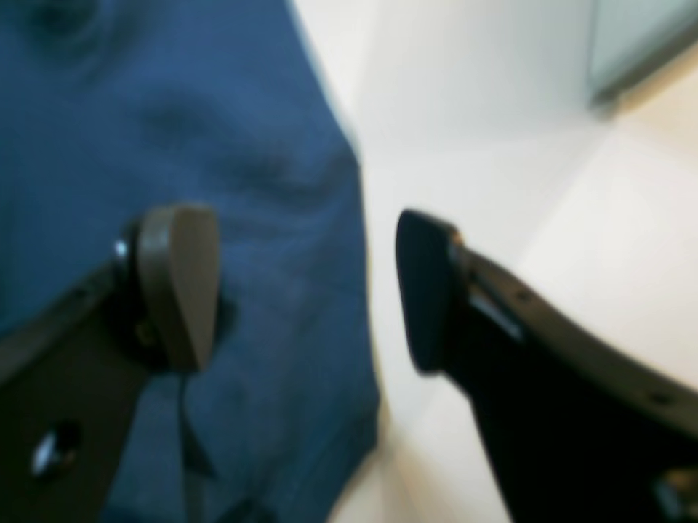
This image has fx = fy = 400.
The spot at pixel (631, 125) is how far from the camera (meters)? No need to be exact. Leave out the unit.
0.30
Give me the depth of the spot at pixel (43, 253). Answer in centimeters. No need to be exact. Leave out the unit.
19
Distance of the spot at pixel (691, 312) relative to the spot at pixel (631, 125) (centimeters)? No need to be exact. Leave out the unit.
13
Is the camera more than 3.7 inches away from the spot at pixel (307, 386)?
yep
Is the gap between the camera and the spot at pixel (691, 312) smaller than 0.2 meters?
nope
